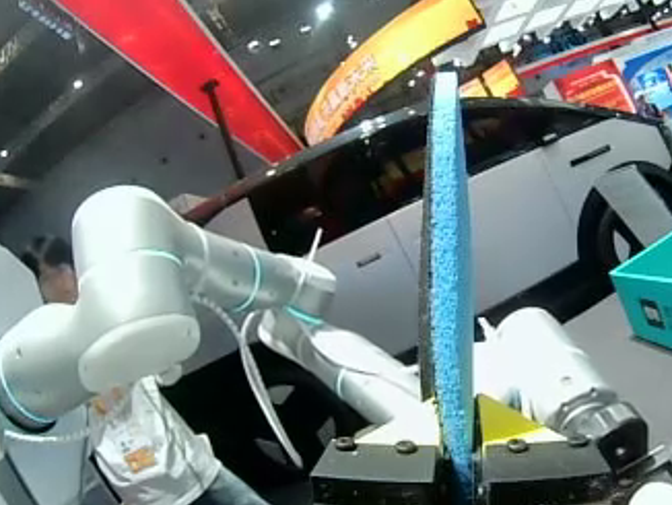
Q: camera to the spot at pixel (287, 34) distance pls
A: 6.76 m
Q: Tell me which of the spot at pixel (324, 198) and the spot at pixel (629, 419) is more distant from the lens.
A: the spot at pixel (324, 198)
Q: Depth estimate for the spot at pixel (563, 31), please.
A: 6.48 m
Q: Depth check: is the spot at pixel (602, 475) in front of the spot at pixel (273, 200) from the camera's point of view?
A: yep
